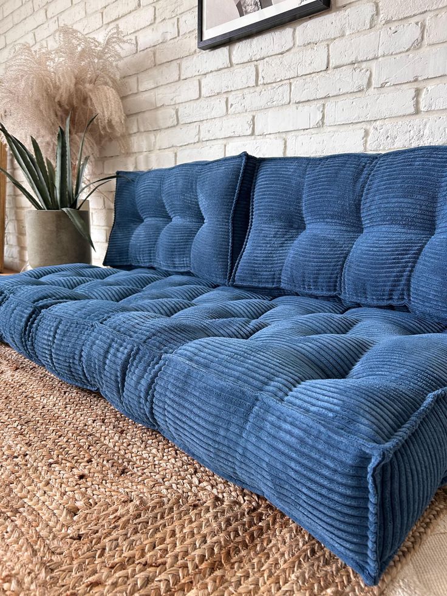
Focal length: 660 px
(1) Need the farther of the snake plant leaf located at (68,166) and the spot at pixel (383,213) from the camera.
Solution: Looks like the snake plant leaf located at (68,166).
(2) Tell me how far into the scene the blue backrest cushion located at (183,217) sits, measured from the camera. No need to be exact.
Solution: Roughly 2.3m.
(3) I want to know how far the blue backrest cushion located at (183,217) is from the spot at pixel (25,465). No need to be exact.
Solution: About 1.0m apart.
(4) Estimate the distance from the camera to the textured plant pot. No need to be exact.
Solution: Its depth is about 2.7m.
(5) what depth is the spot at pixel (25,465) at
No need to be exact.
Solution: The spot at pixel (25,465) sits about 1.6m away.
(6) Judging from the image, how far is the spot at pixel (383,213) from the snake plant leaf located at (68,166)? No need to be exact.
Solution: ~1.5m
